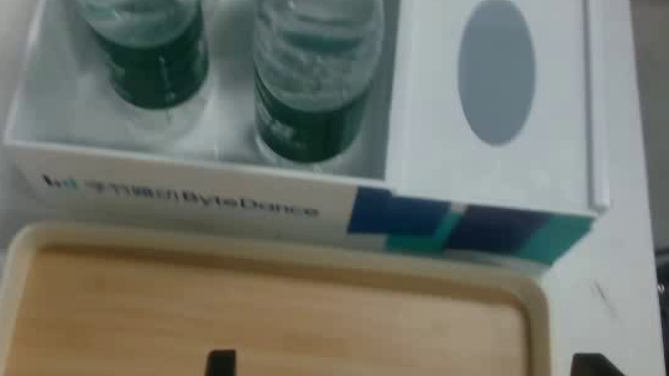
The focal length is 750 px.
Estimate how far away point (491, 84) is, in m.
0.39
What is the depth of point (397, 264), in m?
0.42
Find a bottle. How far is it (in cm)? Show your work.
Location: (318, 52)
Edges: (254, 53), (381, 53)
Apparent size = 381 - 254 = 127 px
Physical size ~ 5.8 cm
Distance from the camera = focal length * physical size / apparent size = 750 * 5.8 / 127 = 34.3 cm
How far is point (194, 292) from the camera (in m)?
0.43
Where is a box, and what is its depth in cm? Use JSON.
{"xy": [188, 194], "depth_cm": 40.4}
